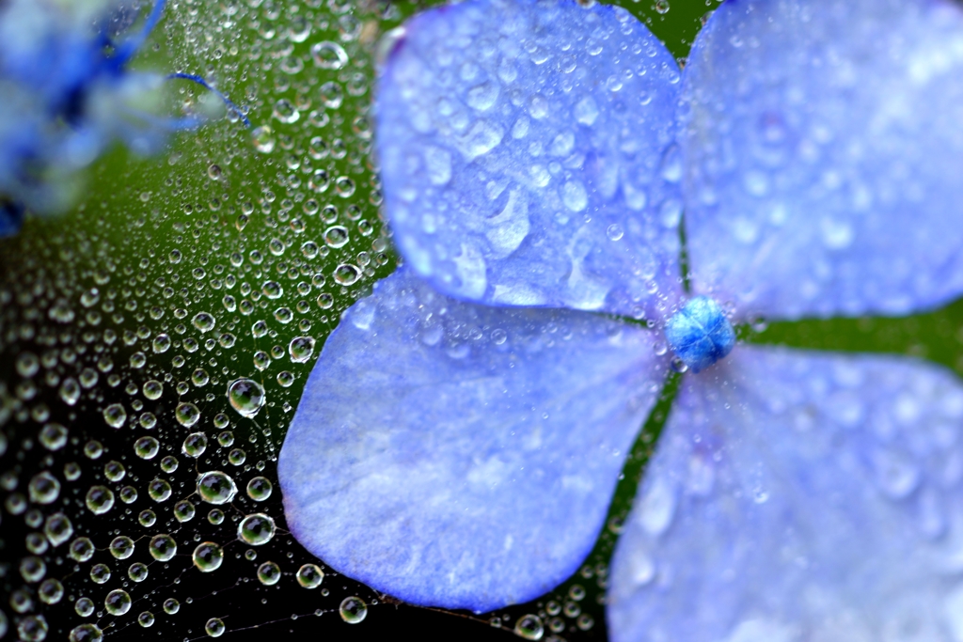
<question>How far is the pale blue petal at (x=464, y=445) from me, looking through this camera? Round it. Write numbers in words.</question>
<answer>five centimetres</answer>
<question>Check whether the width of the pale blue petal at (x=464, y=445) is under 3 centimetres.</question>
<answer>yes</answer>
